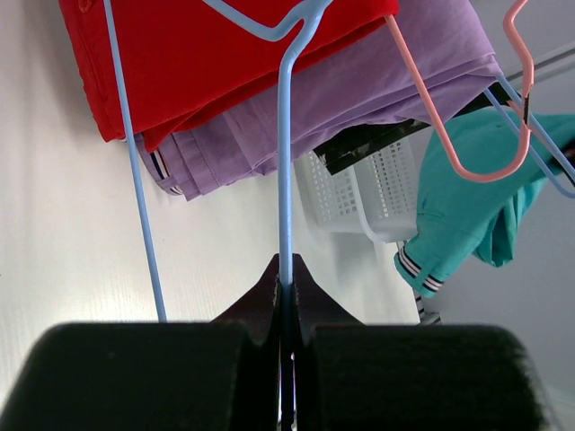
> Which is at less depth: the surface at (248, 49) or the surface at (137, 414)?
The surface at (137, 414).
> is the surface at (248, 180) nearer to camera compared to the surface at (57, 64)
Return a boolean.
False
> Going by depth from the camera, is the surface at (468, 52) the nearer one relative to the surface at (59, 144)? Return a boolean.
True
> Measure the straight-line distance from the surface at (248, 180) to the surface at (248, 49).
Approx. 0.289 m.
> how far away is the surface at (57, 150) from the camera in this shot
Approx. 0.316 m.
